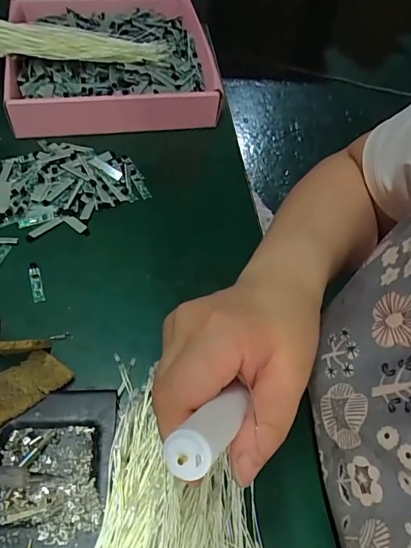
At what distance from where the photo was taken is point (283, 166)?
1782 mm

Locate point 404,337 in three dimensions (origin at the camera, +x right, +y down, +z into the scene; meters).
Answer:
(0.102, 0.033, 0.228)

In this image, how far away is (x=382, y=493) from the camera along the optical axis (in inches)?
8.30

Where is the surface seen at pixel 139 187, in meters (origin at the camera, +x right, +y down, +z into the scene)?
(-0.063, -0.082, 0.419)

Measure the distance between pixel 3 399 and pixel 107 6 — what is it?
0.517 metres

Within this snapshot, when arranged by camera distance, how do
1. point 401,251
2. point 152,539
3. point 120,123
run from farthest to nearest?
point 120,123, point 401,251, point 152,539

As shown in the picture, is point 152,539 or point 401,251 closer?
point 152,539

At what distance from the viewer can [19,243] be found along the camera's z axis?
0.366 meters

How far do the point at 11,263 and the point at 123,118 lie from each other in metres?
0.196

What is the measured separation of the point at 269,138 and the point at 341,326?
1.767 metres

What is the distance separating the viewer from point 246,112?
205.3 cm

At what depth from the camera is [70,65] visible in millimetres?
491

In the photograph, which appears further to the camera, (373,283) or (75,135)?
(75,135)

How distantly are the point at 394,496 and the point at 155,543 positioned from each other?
125 mm

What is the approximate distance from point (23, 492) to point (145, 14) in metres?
0.568

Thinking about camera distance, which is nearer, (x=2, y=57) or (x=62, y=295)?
(x=62, y=295)

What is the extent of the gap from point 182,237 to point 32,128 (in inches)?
7.99

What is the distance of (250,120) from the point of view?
201.9 centimetres

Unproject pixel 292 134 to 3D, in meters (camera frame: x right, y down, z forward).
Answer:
(0.374, -0.601, 1.977)

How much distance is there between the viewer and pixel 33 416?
0.268m

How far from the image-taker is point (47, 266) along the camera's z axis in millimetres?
352

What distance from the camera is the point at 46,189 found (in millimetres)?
396

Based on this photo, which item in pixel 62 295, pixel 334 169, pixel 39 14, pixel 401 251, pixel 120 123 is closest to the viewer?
pixel 401 251
